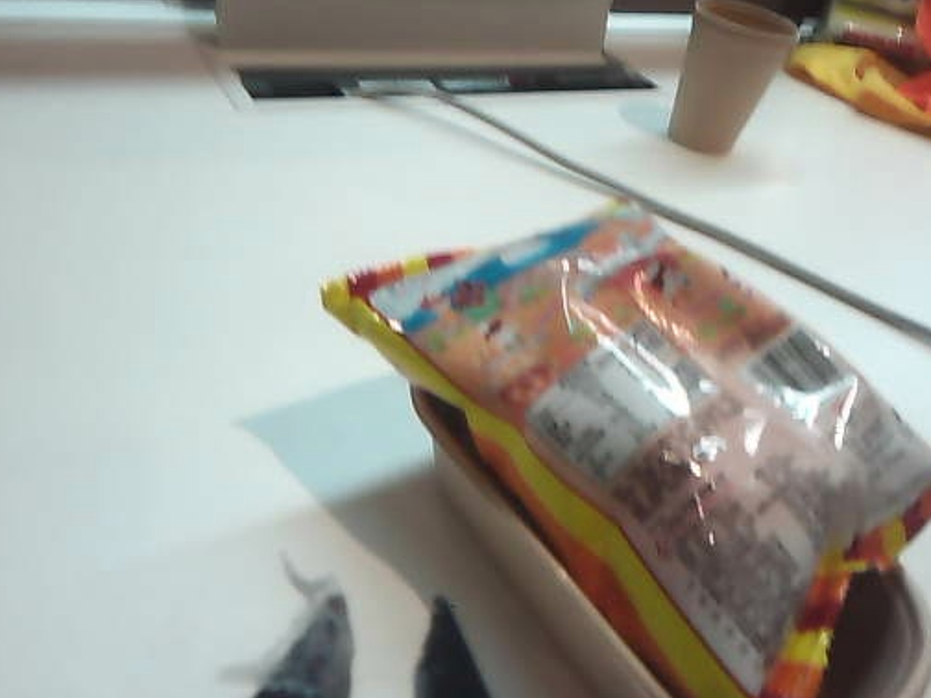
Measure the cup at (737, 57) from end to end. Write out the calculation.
Real size ≈ 11.6 cm
Endpoints: (717, 153), (750, 3)
Size in the image = √((750 − 717)² + (153 − 3)²) = 154 px
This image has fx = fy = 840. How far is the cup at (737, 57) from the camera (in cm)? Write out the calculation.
Depth = focal length × real size ÷ size in the image = 840 × 11.6 ÷ 154 = 63.3 cm
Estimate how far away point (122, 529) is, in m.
0.286
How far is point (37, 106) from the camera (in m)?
0.510
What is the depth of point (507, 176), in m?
0.556
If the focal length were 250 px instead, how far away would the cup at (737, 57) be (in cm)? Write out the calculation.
Depth = focal length × real size ÷ size in the image = 250 × 11.6 ÷ 154 = 18.8 cm
